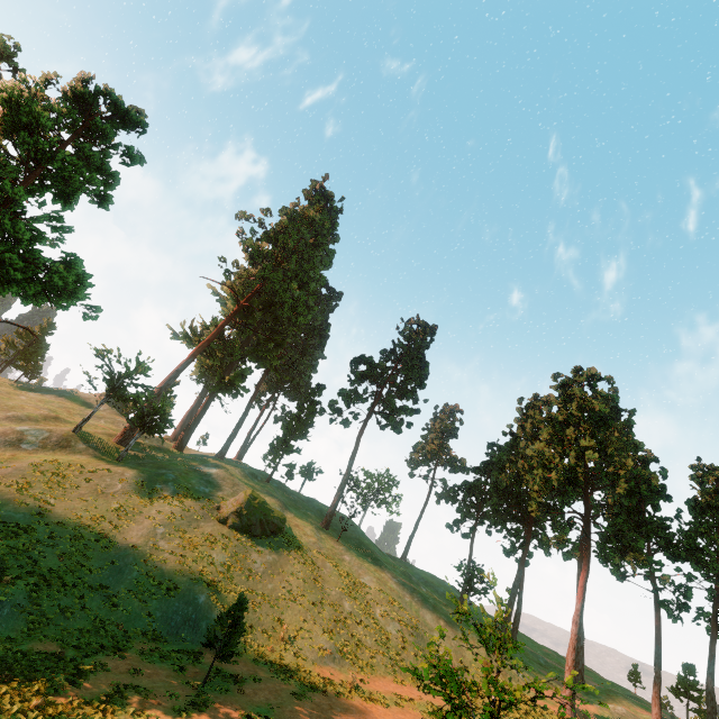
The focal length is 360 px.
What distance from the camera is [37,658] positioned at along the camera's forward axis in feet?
47.2

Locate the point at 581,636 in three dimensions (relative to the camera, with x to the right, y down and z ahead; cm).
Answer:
(2455, 3064, 3978)

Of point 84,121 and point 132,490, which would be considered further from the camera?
point 132,490

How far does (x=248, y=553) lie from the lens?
29.2m

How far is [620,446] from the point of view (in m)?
46.9

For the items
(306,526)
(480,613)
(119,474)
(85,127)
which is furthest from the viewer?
(480,613)

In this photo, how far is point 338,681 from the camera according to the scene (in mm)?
20969

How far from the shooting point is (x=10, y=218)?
12773 millimetres

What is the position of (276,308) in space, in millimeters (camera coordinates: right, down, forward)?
(-11829, -7323, 51500)

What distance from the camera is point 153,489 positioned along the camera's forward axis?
104 ft

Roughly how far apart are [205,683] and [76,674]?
525 cm

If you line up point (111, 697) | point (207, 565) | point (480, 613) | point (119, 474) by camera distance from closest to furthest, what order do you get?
point (111, 697), point (207, 565), point (119, 474), point (480, 613)

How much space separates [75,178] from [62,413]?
3987 cm

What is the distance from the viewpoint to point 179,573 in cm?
2341

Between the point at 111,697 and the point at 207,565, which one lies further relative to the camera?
the point at 207,565

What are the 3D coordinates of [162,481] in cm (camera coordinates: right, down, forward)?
(-1820, 1125, 3319)

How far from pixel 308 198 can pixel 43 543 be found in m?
53.1

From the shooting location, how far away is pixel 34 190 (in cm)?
1603

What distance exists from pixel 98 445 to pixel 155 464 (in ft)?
18.8

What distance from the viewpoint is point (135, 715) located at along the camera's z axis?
12.5 m

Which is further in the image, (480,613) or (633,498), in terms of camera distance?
(480,613)

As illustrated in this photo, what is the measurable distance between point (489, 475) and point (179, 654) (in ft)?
154

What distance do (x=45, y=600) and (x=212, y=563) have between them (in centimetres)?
985
